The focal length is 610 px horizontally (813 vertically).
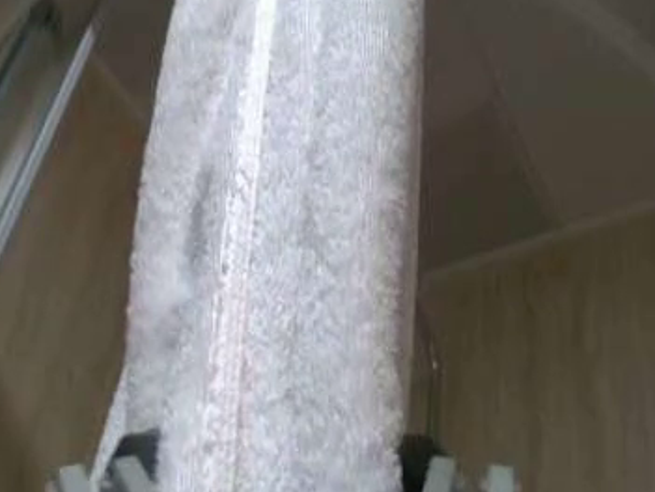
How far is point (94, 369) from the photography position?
946mm

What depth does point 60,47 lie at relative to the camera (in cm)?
53.7

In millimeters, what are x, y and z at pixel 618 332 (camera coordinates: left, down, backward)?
(-439, 100, -998)

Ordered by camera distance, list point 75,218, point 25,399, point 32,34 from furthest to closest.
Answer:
point 75,218
point 25,399
point 32,34

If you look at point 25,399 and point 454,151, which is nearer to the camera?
point 25,399

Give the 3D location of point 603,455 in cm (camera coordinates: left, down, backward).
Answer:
(-39.1, 22.7, -93.3)

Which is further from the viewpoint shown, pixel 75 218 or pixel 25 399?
pixel 75 218

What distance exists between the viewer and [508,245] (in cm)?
114.1

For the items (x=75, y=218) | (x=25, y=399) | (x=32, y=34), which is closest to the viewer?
(x=32, y=34)

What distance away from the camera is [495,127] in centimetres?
99.6

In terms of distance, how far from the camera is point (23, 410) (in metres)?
0.838

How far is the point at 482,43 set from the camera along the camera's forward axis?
2.990ft

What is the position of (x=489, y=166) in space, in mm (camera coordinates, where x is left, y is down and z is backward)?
(-260, -97, -1046)

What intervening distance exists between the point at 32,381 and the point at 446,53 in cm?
71.5

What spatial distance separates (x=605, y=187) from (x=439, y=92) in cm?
29.2

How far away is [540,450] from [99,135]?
2.715 feet

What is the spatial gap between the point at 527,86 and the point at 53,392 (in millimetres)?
788

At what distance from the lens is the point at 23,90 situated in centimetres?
50.0

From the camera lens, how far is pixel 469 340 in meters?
1.121

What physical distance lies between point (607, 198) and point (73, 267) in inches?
34.16

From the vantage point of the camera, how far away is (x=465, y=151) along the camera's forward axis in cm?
103.2

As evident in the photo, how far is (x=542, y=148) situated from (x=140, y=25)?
67.0cm
